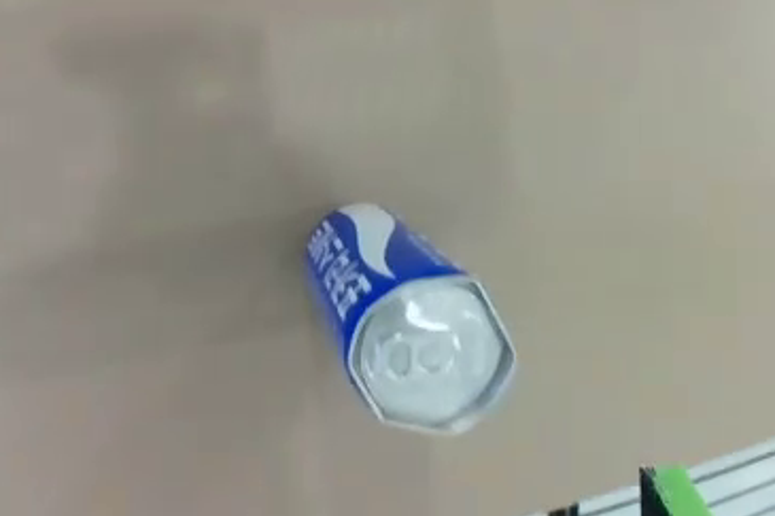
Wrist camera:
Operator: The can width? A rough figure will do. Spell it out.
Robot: five centimetres
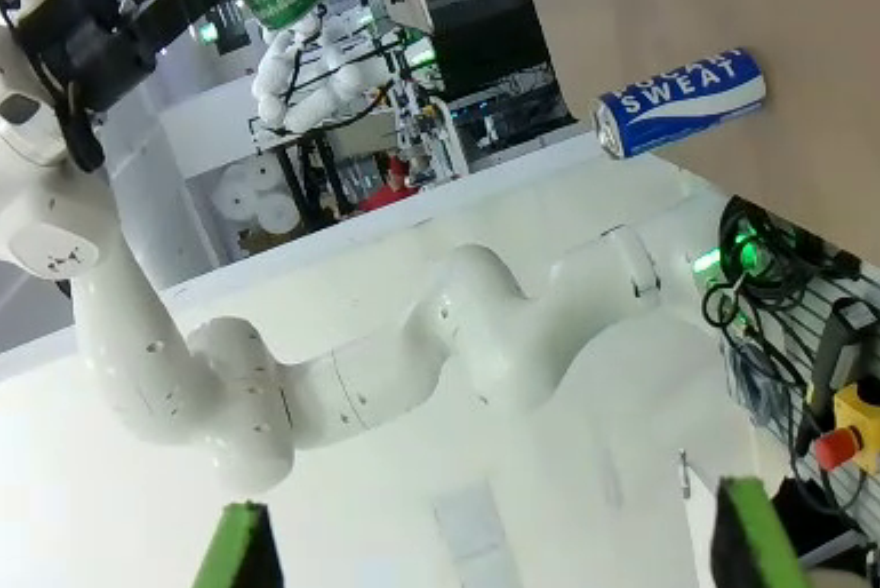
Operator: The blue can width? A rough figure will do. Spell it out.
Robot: five centimetres
